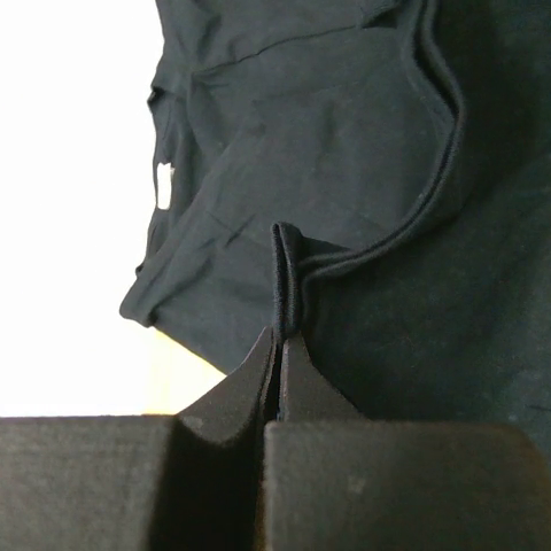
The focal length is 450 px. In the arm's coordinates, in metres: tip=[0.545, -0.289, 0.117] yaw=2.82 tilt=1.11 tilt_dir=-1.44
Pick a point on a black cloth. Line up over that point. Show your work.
Black cloth: at (513, 310)
Where the gripper would land: (390, 322)
Gap right in the picture: about 0.048 m
Gap up in the picture: about 0.005 m
Picture right, in the arm's axes = (cos(yaw), sin(yaw)) = (cos(2.82), sin(2.82)) = (-0.949, 0.316)
Picture up, in the arm's axes = (-sin(yaw), cos(yaw)) = (-0.316, -0.949)
Move = gap right * picture right + gap up * picture up = 0.048 * (-0.949, 0.316) + 0.005 * (-0.316, -0.949) = (-0.047, 0.010) m
Target = tip + move = (0.545, -0.289) + (-0.047, 0.010) = (0.498, -0.279) m
Length of the move = sqrt((-0.047)^2 + 0.010^2) = 0.048 m
Already lined up (within 0.02 m)? 0.048 >= 0.02, so no
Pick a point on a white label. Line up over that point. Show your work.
White label: at (164, 172)
Where the gripper would land: (390, 322)
Gap right in the picture: about -0.198 m
Gap up in the picture: about 0.109 m
Picture right, in the arm's axes = (cos(yaw), sin(yaw)) = (cos(2.82), sin(2.82)) = (-0.949, 0.316)
Picture up, in the arm's axes = (-sin(yaw), cos(yaw)) = (-0.316, -0.949)
Move = gap right * picture right + gap up * picture up = -0.198 * (-0.949, 0.316) + 0.109 * (-0.316, -0.949) = (0.153, -0.166) m
Target = tip + move = (0.545, -0.289) + (0.153, -0.166) = (0.698, -0.455) m
Length of the move = sqrt(0.153^2 + (-0.166)^2) = 0.226 m
Already lined up (within 0.02 m)? 0.226 >= 0.02, so no
